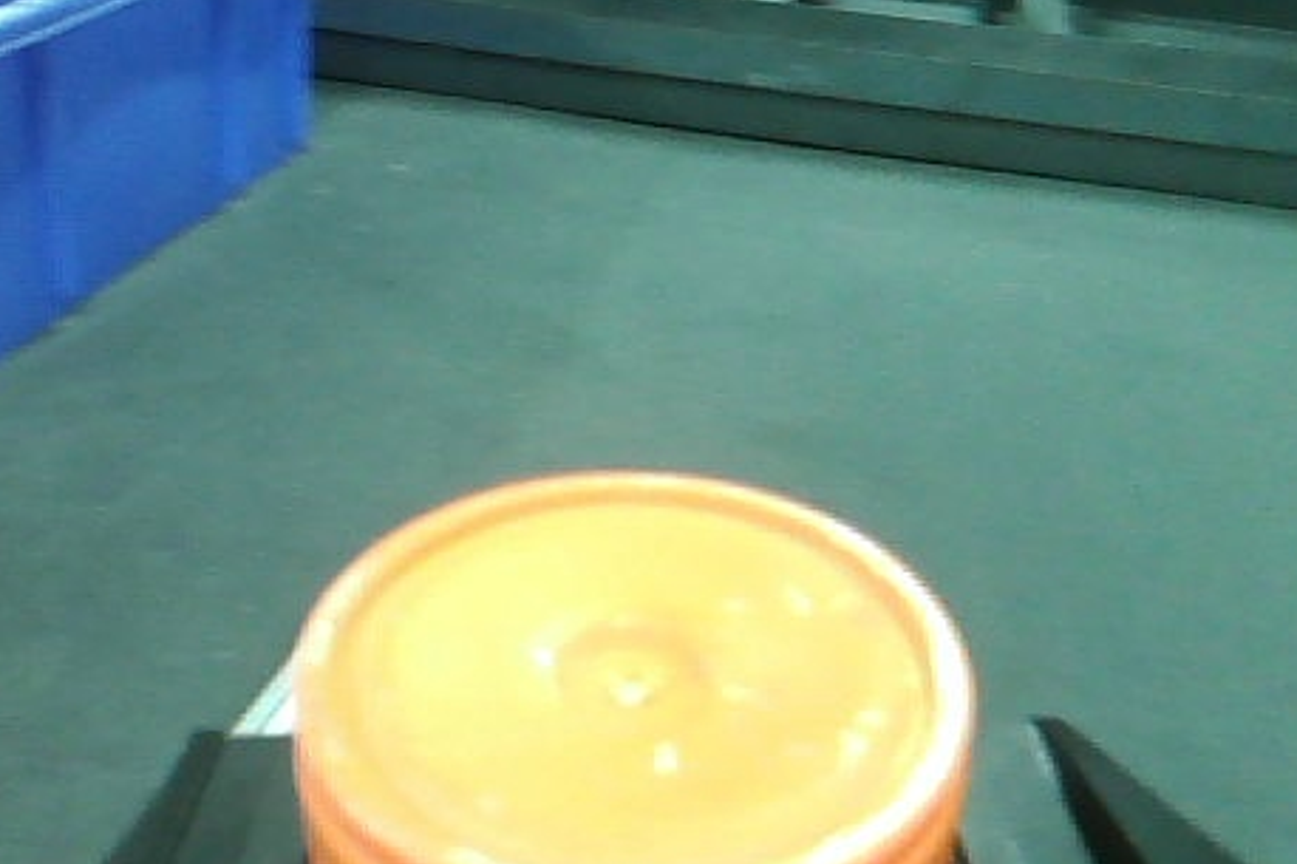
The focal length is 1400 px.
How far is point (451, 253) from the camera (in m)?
0.899
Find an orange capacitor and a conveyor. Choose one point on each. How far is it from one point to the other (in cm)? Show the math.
Orange capacitor: at (632, 698), depth ~ 9.1 cm
Conveyor: at (1037, 426), depth ~ 74.2 cm
Difference in the image plane ~ 22.6 cm
Depth difference = 74.2 - 9.1 = 65.1 cm
Total distance = sqrt(difference in the image plane**2 + depth difference**2) = sqrt(22.6**2 + 65.1**2) = 68.9 cm
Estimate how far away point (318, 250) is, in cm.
89.2
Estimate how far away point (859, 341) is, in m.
0.819
